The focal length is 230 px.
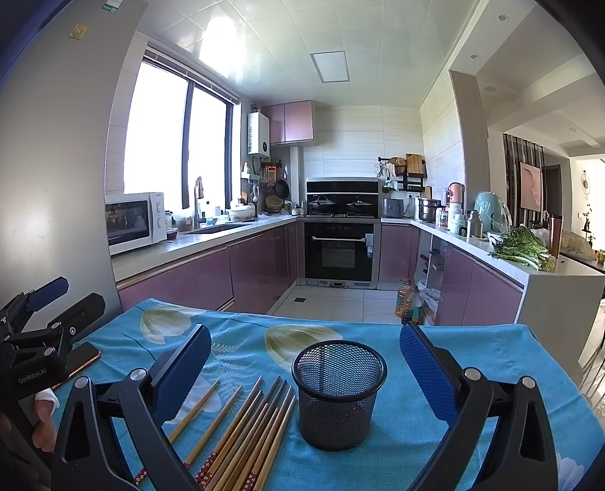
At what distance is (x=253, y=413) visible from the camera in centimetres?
22.2

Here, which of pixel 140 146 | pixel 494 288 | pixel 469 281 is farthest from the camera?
pixel 140 146

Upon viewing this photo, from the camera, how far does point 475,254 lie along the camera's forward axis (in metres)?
0.812

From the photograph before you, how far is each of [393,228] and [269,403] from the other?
7.551ft

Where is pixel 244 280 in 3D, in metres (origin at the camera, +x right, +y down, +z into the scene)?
(-0.369, 0.220, 1.443)

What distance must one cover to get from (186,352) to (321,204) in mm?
2595

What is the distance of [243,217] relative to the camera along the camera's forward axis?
221.7cm

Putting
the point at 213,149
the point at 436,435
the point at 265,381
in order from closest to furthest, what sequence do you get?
the point at 436,435 < the point at 265,381 < the point at 213,149

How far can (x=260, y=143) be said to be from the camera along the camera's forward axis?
2533mm

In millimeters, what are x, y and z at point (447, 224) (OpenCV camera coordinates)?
(1185, -190, 1640)

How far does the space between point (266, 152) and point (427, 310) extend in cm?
242.9

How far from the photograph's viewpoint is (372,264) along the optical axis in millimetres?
2426

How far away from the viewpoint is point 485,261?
28.72 inches

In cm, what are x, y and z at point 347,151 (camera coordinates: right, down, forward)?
(58.1, -122.3, 280.6)

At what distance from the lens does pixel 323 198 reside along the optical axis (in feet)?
8.942

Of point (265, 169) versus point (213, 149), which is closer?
point (213, 149)

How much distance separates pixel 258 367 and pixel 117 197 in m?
0.866

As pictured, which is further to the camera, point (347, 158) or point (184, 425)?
point (347, 158)

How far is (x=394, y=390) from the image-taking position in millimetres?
250

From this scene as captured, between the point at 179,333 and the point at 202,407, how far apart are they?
0.209 metres

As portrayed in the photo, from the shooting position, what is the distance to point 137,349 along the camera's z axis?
1.050 ft

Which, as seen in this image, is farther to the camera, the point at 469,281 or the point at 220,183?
the point at 220,183

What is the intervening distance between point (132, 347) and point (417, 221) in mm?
2250
